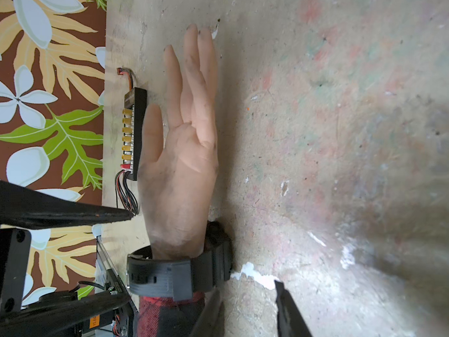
Estimate how much forward motion is left before the fingertips draw level with the black watch @ [155, 278].
(A) 2.8 in
(B) 1.7 in
B
Is the black watch @ [155, 278] further left than the gripper is?
(A) No
(B) Yes
B
